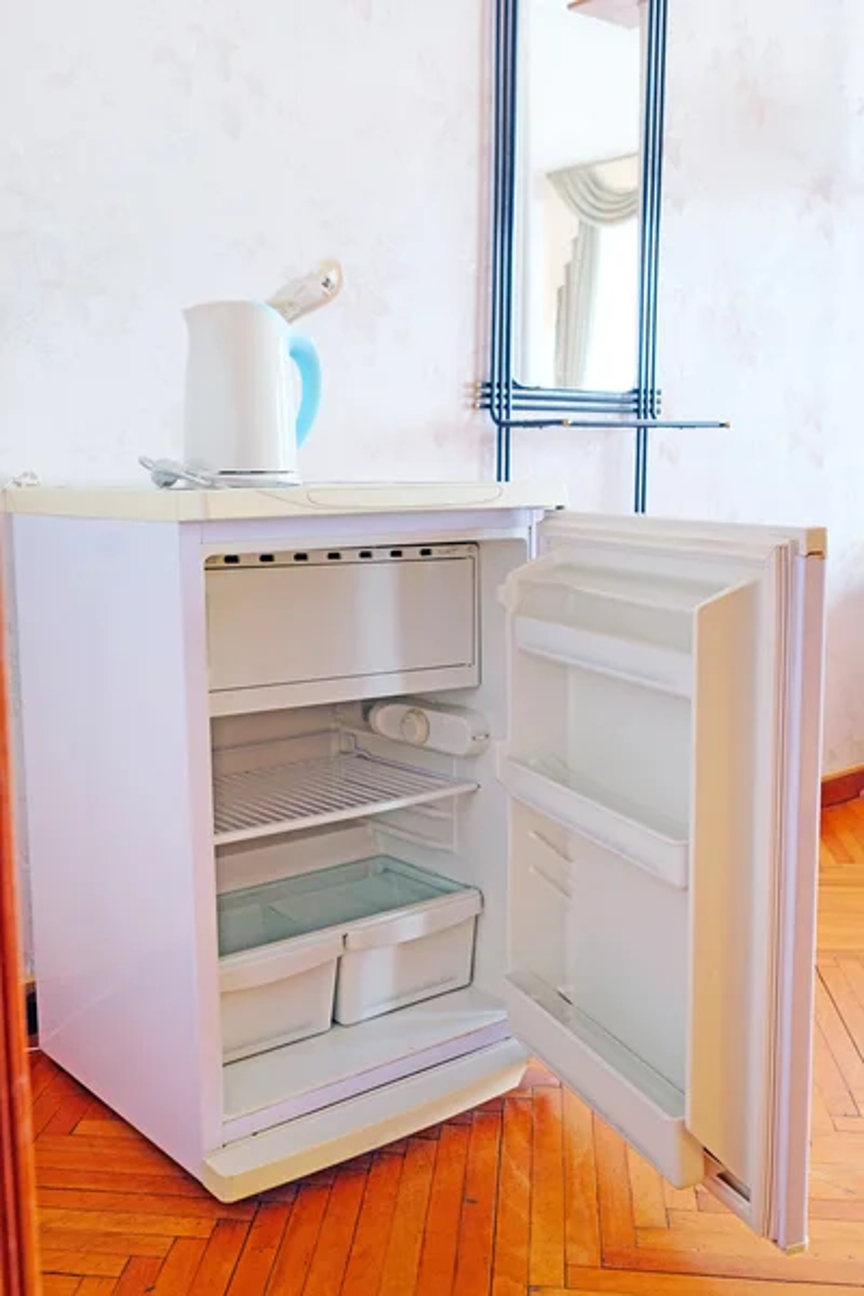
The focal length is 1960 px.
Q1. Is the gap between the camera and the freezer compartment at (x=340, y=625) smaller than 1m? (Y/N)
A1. N

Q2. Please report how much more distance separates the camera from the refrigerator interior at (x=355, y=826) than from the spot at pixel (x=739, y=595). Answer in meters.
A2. Looks like 0.79m.

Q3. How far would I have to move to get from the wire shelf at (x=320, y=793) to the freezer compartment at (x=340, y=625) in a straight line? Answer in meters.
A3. My estimate is 0.26m.

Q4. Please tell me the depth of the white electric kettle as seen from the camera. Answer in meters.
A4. It's about 2.32m away.

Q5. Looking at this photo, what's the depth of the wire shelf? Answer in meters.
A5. Close to 2.52m.

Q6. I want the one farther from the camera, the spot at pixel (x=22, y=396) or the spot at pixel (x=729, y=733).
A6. I'd go with the spot at pixel (x=22, y=396).

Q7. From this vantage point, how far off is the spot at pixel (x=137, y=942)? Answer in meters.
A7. About 2.30m.

